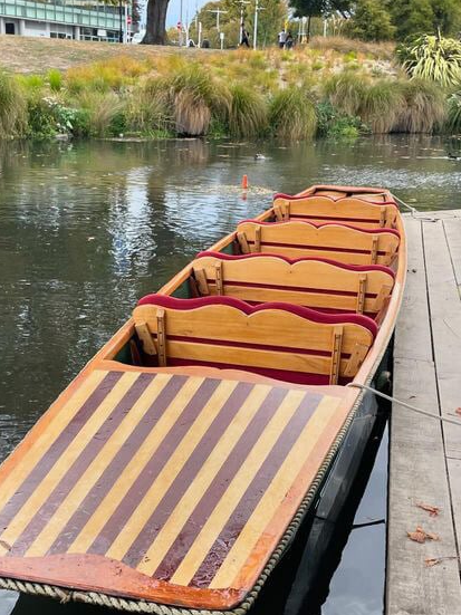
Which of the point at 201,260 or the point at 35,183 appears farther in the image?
the point at 35,183

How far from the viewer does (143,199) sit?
1151 centimetres

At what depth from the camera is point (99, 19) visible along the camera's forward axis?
64121 mm

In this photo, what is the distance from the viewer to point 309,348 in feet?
13.1

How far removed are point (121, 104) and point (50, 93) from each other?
5.79ft

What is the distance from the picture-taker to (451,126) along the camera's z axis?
78.2 ft

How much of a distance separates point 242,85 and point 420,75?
924 centimetres

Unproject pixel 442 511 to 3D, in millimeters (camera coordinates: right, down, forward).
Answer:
(832, 801, 3251)

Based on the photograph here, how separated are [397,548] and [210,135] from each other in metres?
17.2

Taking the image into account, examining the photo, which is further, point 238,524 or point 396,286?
point 396,286

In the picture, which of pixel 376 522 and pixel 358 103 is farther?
pixel 358 103

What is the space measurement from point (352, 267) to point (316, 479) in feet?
8.00

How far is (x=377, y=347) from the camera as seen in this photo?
3790 mm

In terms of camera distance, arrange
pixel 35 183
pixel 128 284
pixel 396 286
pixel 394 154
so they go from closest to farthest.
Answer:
pixel 396 286
pixel 128 284
pixel 35 183
pixel 394 154

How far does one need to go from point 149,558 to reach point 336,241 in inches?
172

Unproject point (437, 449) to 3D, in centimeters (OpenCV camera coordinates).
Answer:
(95, 66, 385)

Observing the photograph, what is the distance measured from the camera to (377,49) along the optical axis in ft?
109

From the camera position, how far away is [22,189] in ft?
39.1

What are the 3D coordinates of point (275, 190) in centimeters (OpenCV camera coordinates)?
(66, -173, 1254)

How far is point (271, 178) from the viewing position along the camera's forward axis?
13813 mm

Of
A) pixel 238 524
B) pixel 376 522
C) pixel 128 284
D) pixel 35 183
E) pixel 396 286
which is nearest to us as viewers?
pixel 238 524

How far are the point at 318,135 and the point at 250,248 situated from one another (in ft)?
48.8

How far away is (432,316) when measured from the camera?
20.6 ft
